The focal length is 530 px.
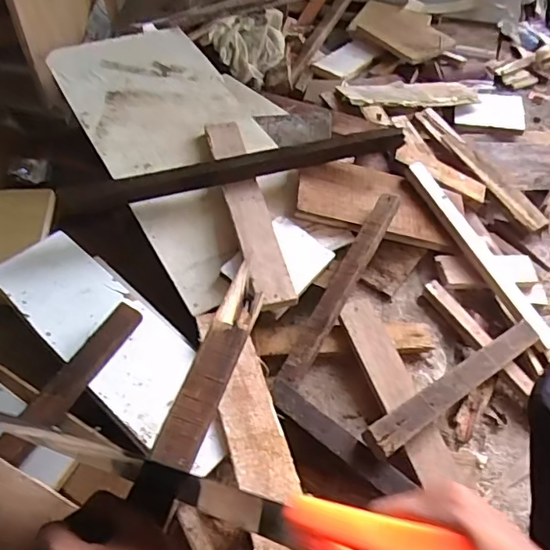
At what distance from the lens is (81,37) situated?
1.10m

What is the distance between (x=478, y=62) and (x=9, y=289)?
1081mm

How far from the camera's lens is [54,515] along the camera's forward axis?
0.39 metres

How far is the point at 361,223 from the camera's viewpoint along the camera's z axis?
2.611ft

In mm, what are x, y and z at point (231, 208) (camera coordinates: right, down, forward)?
(-62, -95, 756)

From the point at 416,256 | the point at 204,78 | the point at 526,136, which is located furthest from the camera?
the point at 526,136

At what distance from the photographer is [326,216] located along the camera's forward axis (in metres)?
0.79

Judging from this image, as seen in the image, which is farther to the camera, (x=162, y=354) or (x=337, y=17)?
(x=337, y=17)

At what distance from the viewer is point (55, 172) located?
2.841 feet

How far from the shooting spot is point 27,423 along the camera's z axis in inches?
23.85

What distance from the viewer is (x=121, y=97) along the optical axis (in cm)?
87.9

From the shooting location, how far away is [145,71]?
2.983ft

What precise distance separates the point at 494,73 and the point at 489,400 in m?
0.81

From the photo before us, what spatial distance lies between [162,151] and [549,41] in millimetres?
1046

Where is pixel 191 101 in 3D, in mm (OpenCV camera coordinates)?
(-141, -294, 900)

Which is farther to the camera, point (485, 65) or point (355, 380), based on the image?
point (485, 65)

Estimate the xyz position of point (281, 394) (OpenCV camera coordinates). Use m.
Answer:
(0.008, 0.145, 0.642)

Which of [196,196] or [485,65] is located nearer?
[196,196]

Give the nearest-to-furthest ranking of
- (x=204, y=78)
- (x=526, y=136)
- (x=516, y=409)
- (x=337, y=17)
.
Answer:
1. (x=516, y=409)
2. (x=204, y=78)
3. (x=526, y=136)
4. (x=337, y=17)

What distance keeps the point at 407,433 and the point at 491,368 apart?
17.5 cm

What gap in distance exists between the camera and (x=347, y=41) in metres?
1.22

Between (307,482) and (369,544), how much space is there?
0.35 metres

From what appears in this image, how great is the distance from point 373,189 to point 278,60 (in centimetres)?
40.7
